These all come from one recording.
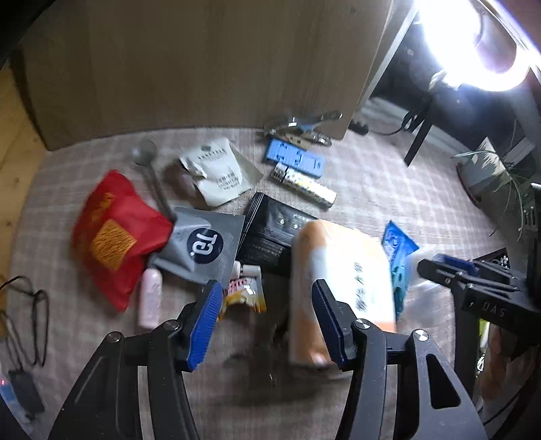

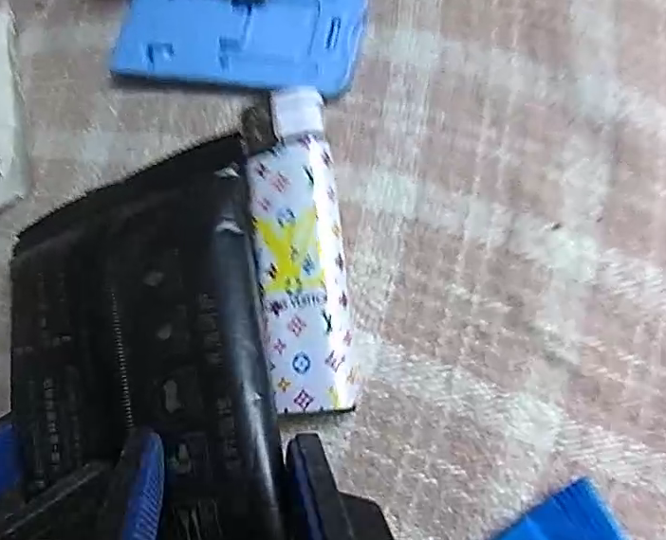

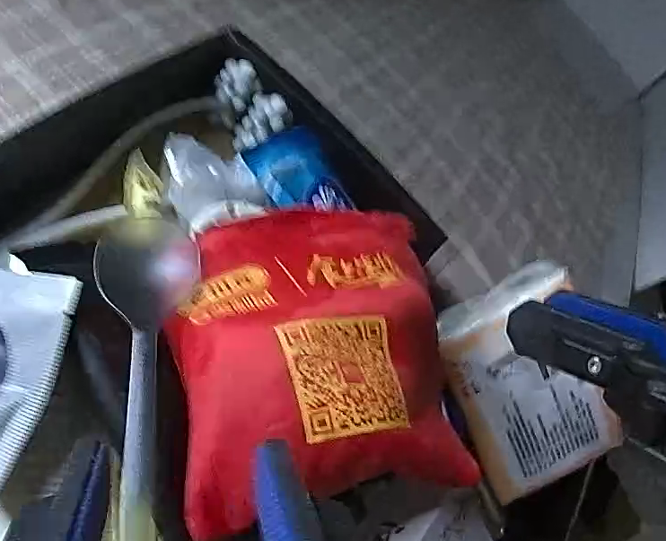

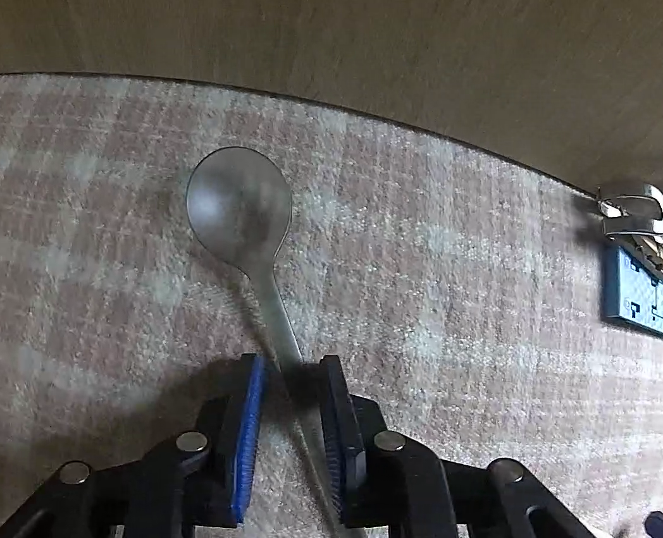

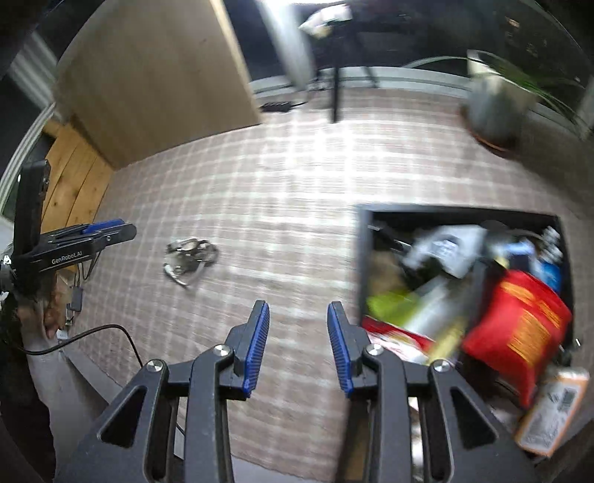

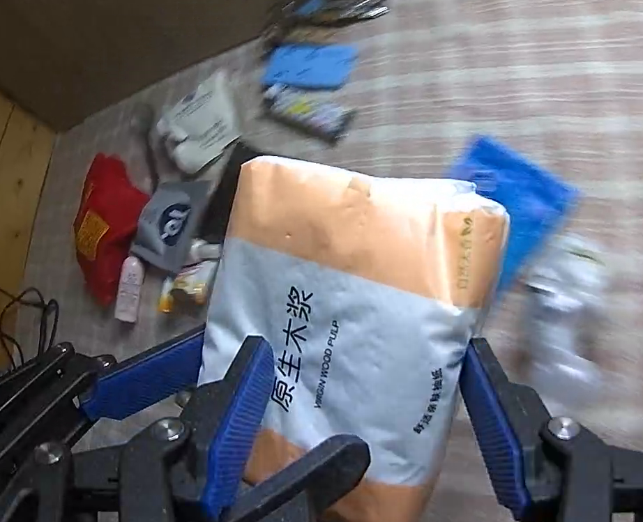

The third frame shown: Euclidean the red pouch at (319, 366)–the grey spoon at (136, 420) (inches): 2.3
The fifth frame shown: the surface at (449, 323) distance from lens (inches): 6.7
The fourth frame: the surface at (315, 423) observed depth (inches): 5.1
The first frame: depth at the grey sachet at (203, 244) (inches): 6.6
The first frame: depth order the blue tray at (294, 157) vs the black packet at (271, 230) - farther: blue tray
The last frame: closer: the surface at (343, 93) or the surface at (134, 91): surface at (343, 93)
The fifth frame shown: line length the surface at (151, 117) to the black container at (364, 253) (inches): 22.1
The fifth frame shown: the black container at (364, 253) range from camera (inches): 8.9
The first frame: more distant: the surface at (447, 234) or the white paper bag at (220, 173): surface at (447, 234)
